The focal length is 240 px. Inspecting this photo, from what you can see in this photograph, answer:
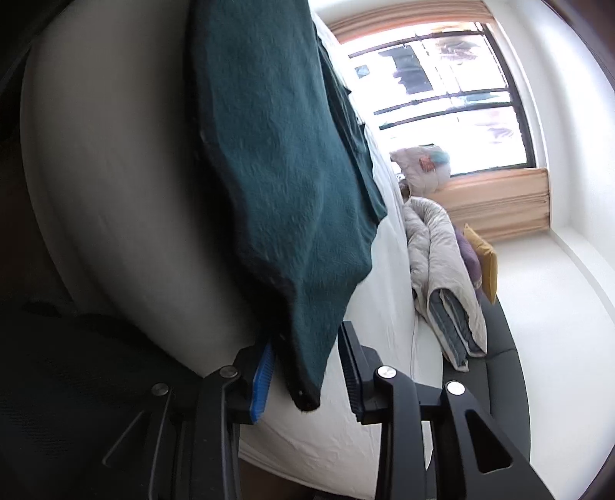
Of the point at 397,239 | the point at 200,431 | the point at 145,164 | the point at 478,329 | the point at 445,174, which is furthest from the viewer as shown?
the point at 445,174

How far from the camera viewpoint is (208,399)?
0.061 m

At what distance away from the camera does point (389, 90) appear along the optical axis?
202.0 centimetres

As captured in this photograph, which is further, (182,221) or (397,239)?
(397,239)

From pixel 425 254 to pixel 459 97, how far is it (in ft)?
7.266

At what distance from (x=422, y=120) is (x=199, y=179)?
9.296 feet

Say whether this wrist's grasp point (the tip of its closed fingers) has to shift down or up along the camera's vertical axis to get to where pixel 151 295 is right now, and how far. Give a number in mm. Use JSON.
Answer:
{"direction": "up", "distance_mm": 25}

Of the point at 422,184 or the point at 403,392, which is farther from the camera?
the point at 422,184

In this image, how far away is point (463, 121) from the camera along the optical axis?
1870 mm

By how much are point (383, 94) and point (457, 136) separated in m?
0.980

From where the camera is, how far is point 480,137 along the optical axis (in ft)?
6.185

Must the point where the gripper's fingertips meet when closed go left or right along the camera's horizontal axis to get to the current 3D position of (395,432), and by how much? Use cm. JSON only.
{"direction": "right", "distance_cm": 2.2}

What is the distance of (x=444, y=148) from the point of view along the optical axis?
6.091 ft

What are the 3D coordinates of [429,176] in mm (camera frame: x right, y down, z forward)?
(1178, -900, 1978)

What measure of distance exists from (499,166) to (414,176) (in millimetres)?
1285

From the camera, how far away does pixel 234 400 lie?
6.8 centimetres

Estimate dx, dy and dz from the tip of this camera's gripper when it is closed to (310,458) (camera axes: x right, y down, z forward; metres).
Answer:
(0.000, 0.112, 0.012)

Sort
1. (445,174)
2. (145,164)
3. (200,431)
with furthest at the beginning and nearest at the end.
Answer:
(445,174)
(145,164)
(200,431)

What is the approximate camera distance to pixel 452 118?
6.259ft

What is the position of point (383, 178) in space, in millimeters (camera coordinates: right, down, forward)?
(273, -329, 796)

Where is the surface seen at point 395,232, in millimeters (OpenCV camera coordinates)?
(300, -124, 776)

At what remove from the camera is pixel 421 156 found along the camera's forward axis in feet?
6.279

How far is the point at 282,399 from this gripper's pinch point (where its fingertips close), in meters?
0.048

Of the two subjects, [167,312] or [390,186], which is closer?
[167,312]

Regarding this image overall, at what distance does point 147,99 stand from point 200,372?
134 millimetres

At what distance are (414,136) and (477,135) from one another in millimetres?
817

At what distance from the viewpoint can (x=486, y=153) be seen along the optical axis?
6.417ft
